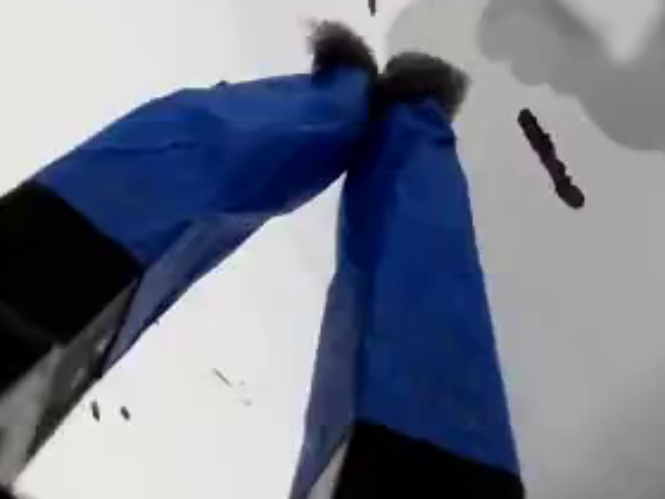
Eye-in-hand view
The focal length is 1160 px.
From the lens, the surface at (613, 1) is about 151 millimetres away.
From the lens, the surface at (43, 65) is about 227 millimetres away.
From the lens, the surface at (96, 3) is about 213 millimetres away.
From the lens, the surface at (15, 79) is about 234 millimetres away.
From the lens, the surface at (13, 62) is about 233 millimetres away.
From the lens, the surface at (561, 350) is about 168 millimetres away.
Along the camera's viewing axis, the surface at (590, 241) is 162 millimetres out.
